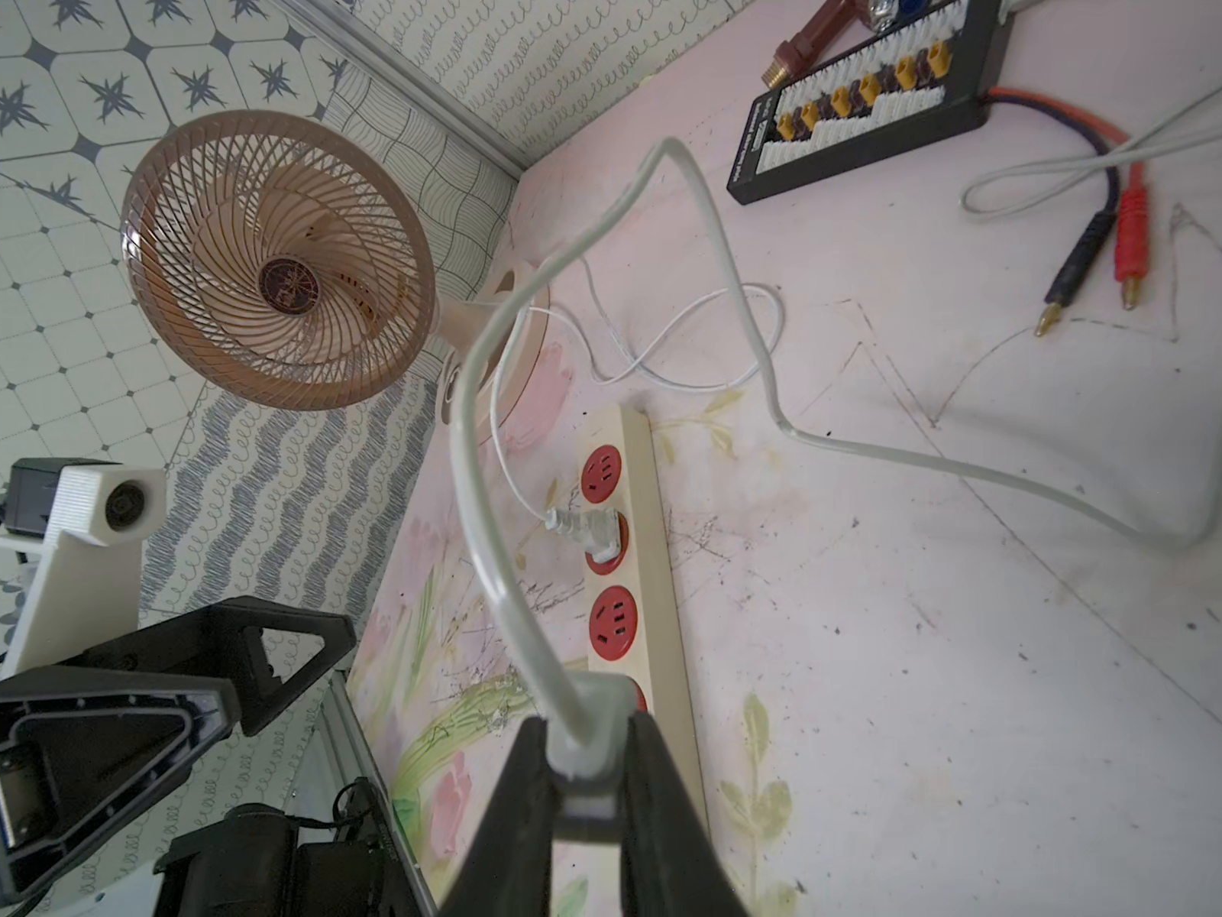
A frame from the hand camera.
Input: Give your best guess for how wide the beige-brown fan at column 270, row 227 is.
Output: 0.234 m
